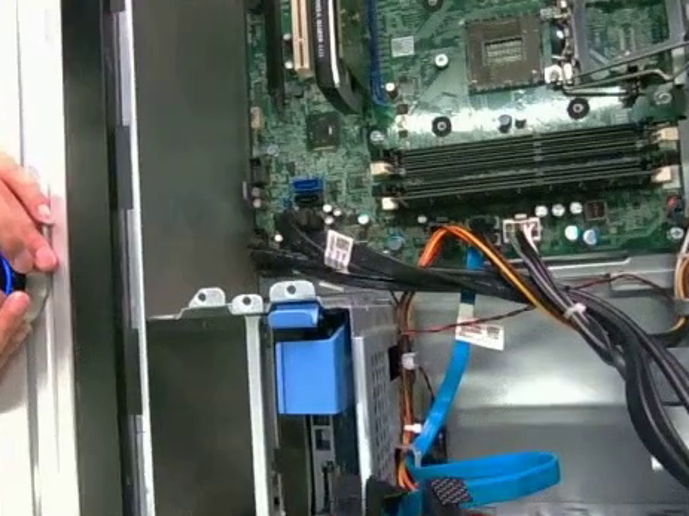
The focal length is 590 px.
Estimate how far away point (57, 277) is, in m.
0.432
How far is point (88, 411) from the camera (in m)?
0.215
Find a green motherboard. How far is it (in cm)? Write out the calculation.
Position in the image: (465, 69)
Edges: (250, 86), (679, 86)
Apparent size = 679 - 250 = 429 px
Actual size ≈ 24.7 cm
Depth = focal length · actual size / apparent size = 590 · 24.7 / 429 = 34.0 cm
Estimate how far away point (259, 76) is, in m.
0.374
